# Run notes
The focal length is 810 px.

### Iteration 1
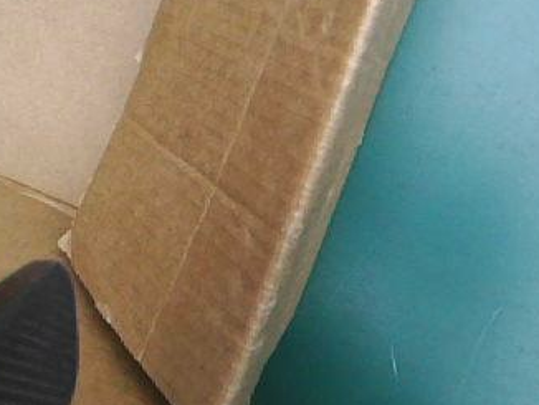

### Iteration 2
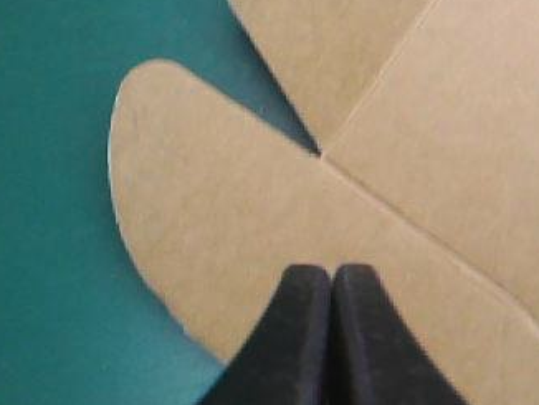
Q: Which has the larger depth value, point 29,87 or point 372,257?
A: Point 29,87
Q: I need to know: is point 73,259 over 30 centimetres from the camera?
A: Yes
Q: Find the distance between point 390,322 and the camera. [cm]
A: 10.2 centimetres
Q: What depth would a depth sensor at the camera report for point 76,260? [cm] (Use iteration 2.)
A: 37.4 centimetres
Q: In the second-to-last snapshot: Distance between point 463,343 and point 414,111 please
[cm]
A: 7.6 centimetres
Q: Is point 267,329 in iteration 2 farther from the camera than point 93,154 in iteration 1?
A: No
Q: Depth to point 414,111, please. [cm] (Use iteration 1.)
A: 26.3 centimetres
